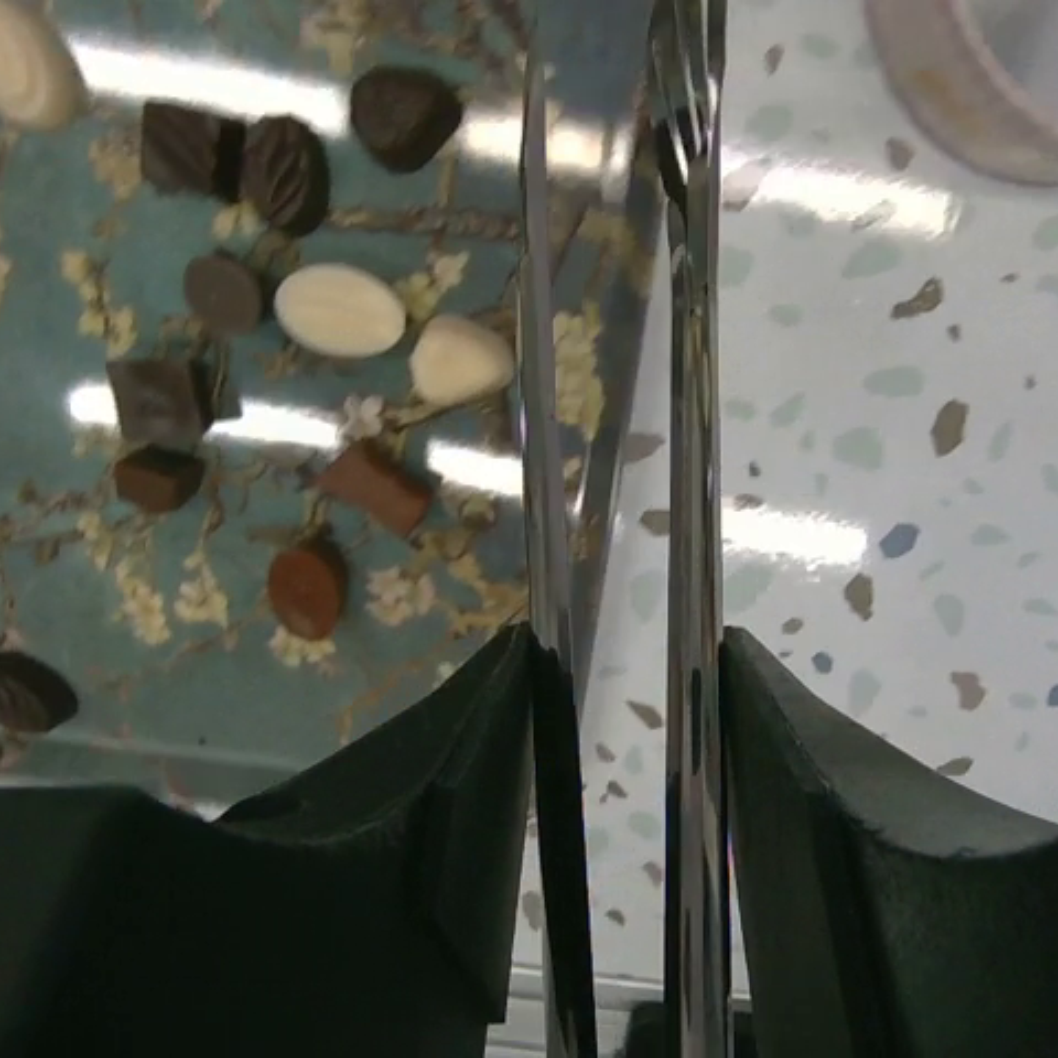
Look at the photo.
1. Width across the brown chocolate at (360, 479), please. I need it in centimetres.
Close to 1.8 cm.
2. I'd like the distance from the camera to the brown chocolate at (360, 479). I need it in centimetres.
It's about 29.0 cm away.
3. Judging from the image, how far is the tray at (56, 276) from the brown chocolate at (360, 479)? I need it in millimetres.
My estimate is 121 mm.
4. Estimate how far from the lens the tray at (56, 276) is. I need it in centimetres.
It's roughly 28.5 cm from the lens.
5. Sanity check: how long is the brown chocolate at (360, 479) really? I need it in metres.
I make the brown chocolate at (360, 479) about 0.035 m.
